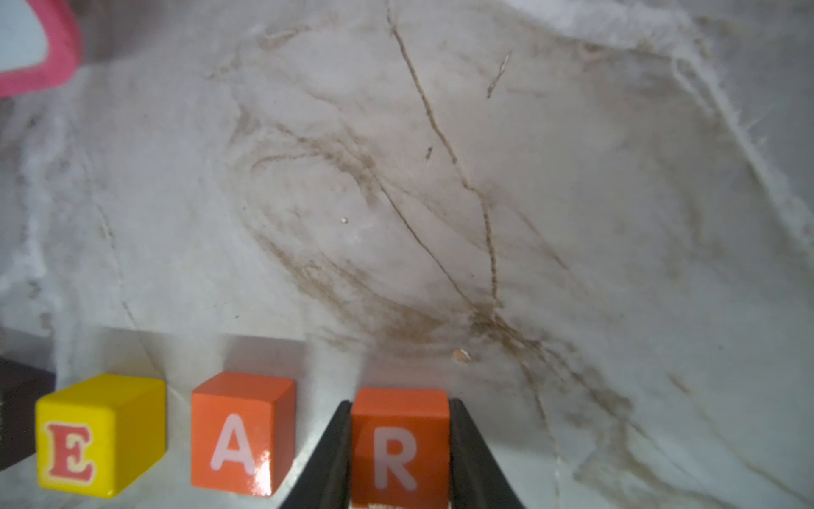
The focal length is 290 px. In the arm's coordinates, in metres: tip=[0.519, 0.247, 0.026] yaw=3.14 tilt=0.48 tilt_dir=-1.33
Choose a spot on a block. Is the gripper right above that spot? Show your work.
Block: pixel (240, 433)
Where the gripper would land: (402, 416)
Gap right in the picture ≈ -0.051 m
Gap up in the picture ≈ -0.004 m
Picture right, in the arm's axes = (cos(yaw), sin(yaw)) = (cos(3.14), sin(3.14)) = (-1.000, 0.002)
Picture up, in the arm's axes = (-sin(yaw), cos(yaw)) = (-0.002, -1.000)
Move = gap right × picture right + gap up × picture up = -0.051 × (-1.000, 0.002) + (-0.004) × (-0.002, -1.000) = (0.051, 0.004) m
New position = tip + move = (0.519, 0.247) + (0.051, 0.004) = (0.570, 0.251) m
Distance to move = √(0.051² + 0.004²) = 0.051 m
Lined up (within 0.02 m)? 0.051 ≥ 0.02, so no
